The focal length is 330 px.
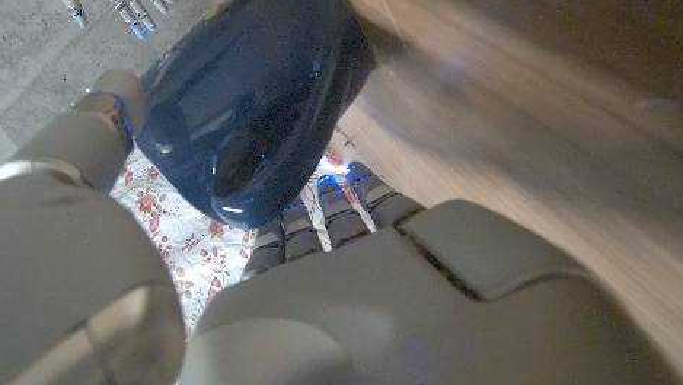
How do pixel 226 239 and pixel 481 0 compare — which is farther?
pixel 226 239

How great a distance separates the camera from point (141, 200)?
2.653 feet

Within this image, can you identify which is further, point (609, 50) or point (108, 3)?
point (108, 3)

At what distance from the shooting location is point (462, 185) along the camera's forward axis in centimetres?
18.6

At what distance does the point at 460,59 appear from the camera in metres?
0.107

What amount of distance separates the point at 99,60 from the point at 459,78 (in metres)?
1.209

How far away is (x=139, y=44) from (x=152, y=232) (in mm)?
606

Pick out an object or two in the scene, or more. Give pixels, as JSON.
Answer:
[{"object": "mug", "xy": [249, 104]}]

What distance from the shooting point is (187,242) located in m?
0.740

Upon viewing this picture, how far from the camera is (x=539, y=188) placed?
0.124 m

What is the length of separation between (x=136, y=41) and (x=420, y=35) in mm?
1169

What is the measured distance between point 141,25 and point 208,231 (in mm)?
415

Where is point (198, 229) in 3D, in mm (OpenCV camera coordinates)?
(-346, 82, 744)

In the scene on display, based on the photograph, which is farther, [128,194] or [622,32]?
[128,194]

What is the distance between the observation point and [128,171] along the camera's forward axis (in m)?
0.875

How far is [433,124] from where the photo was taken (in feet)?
0.524

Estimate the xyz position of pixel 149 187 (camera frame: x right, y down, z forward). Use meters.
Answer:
(-0.524, -0.012, 0.816)

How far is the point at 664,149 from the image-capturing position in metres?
0.075
